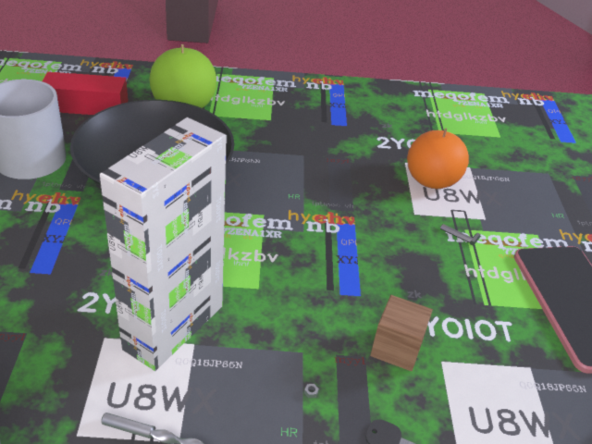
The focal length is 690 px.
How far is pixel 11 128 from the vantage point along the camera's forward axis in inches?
26.49

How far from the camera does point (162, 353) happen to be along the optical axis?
0.544m

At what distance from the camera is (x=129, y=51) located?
9.128 feet

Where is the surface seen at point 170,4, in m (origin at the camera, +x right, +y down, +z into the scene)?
(-0.508, -0.882, 2.772)

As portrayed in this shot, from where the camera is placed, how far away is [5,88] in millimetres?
715

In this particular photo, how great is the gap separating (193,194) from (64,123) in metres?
0.385

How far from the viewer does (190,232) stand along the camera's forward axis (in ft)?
1.644

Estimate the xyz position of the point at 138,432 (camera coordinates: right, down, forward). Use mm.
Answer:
(-115, 154, 499)

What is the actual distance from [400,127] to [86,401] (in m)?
0.506

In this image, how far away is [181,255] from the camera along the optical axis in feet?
1.656

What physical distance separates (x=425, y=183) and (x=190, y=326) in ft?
1.028

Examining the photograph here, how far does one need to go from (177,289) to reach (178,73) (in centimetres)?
34.5

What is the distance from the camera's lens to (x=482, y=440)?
528 millimetres

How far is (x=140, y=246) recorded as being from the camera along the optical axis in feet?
1.511

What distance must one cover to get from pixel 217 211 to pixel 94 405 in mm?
175

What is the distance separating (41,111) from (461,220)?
44.2 cm

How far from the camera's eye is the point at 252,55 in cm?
284.1

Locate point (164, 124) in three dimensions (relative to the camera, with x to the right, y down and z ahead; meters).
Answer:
(-0.152, -0.112, 0.788)
